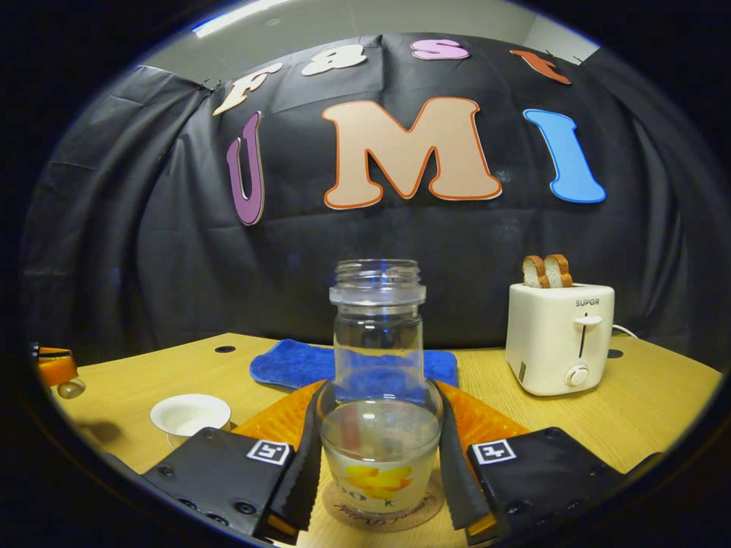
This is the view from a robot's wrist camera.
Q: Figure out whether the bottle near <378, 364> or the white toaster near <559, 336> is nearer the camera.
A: The bottle.
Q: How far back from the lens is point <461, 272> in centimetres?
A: 50.6 cm.
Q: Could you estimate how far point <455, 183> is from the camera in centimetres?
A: 48.6 cm.
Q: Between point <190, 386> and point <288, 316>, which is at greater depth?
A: Point <288, 316>.
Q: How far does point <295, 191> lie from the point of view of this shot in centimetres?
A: 59.4 cm.
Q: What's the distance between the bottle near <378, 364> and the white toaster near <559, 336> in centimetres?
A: 30.1 cm.
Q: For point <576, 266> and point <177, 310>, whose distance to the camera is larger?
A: Point <177, 310>.
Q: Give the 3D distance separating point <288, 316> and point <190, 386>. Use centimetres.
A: 35.4 cm.
